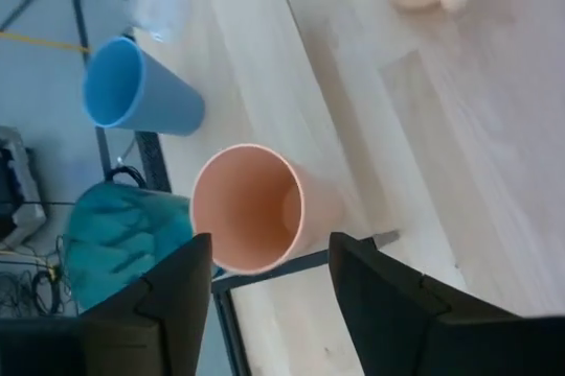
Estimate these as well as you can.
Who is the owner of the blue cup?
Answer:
The photo cannot show that.
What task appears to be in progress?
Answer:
The gripper appears to be positioning itself to grasp a cup.
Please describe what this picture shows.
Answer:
The picture shows two dark gripper fingers near a pinkish-orange cup on a pale wooden surface, with a blue cup close by and a teal bag-like item and cables in the background.
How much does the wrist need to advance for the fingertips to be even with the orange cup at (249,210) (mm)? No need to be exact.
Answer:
Roughly 144 millimetres
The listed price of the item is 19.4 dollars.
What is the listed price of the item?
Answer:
The listed price of the item is 19.4 dollars.
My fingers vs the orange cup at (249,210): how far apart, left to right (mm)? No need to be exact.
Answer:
Left: 4 millimetres
